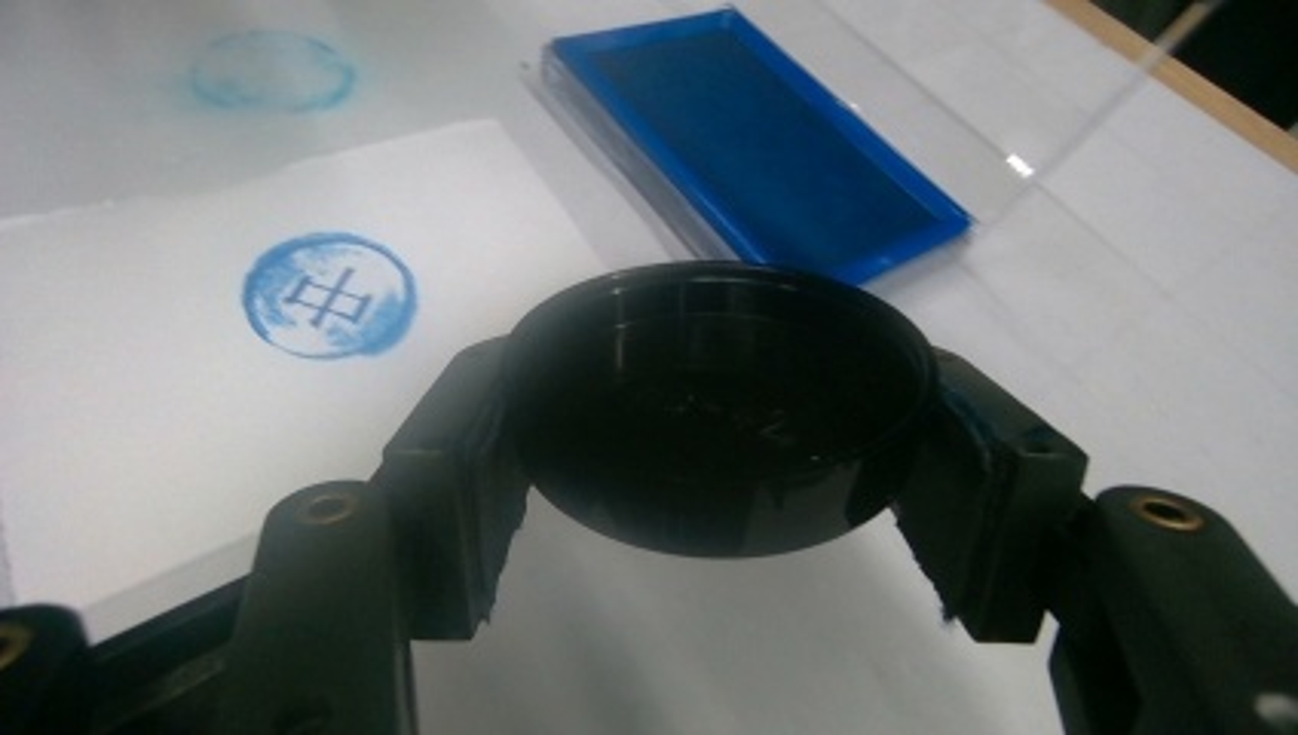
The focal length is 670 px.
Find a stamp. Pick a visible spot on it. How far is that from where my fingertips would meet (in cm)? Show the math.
Where the fingertips would meet: at (700, 406), depth ≈ 11.2 cm
Stamp: at (332, 298), depth ≈ 17.2 cm
Forward = object depth − fingertip depth = 17.2 − 11.2 = 6.0 cm
Right of the fingertips ≈ -9.1 cm
Down from the fingertips ≈ -2.4 cm
Total distance = √(forward² + right² + down²) = √(6.0² + (-9.1)² + (-2.4)²) = 11.2 cm
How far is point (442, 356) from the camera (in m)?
0.17
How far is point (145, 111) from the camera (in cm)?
19.7
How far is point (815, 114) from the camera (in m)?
0.23
